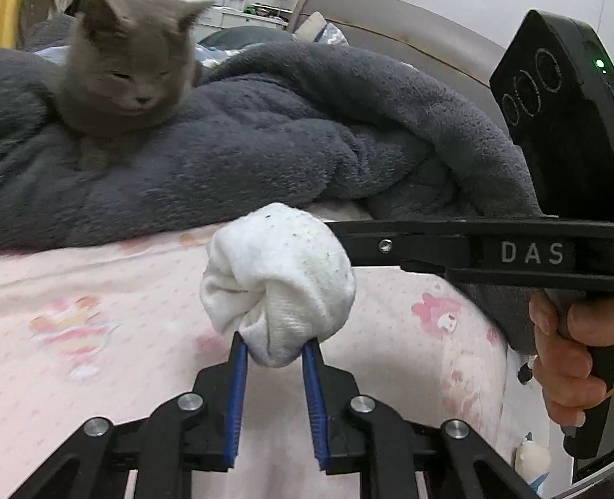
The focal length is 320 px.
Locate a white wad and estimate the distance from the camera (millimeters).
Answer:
[277,282], 102 millimeters

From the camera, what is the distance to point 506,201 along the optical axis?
0.276 m

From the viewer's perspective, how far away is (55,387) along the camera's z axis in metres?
0.109

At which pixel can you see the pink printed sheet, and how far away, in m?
(20,334), 0.119 m

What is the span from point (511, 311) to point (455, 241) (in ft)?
0.845

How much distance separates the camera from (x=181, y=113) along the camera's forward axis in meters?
0.255

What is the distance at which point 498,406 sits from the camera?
215 mm

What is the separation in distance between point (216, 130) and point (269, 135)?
0.051 m

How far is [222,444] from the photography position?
6.3 cm

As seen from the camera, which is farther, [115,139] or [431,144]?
[431,144]

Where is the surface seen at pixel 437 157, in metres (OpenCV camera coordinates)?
(0.149, -0.103, 0.325)

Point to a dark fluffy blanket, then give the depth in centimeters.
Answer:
(303, 138), 29.3 centimeters

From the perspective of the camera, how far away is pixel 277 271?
0.101 metres

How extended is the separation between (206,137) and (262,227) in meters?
0.165

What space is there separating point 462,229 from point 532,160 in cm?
9.6

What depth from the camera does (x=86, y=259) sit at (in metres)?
0.183

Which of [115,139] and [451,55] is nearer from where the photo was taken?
[115,139]

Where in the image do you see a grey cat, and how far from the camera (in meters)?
[133,71], 0.174 meters

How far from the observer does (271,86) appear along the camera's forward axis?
0.341 meters

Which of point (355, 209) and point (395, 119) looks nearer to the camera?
point (395, 119)

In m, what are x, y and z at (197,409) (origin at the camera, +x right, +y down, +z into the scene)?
(-0.027, 0.041, 0.070)
